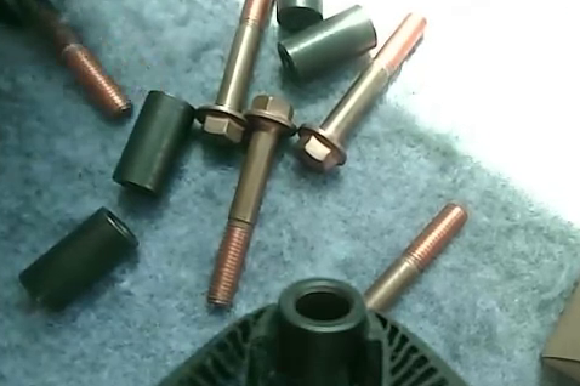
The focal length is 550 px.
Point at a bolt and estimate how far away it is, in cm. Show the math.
Position in the image: (268, 118)
Endpoints: (233, 296), (276, 96)
Span in the image = √((276 - 233)² + (296 - 96)²) = 205 px
Real span ≈ 7.1 cm
Distance = focal length · real span / span in the image = 550 · 7.1 / 205 = 19.0 cm
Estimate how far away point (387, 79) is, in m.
0.205
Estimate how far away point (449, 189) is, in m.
0.204
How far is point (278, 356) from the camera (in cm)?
11.7
